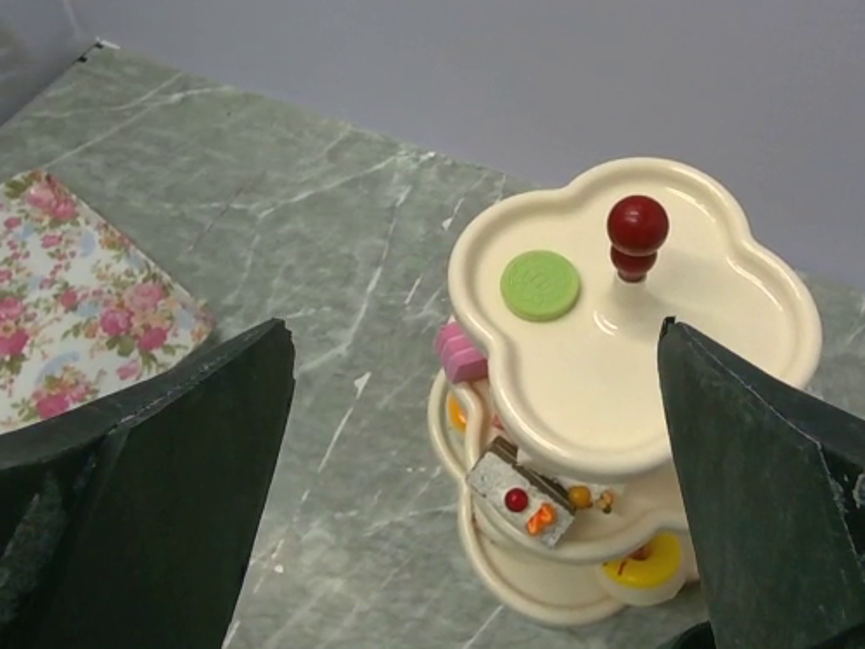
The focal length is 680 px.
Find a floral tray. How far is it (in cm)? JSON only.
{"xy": [54, 315], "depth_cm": 61.5}
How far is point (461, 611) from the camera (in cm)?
50.4
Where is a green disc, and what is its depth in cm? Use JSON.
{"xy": [542, 282], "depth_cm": 38.6}
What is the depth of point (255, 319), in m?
0.633
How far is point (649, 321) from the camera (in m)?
0.370
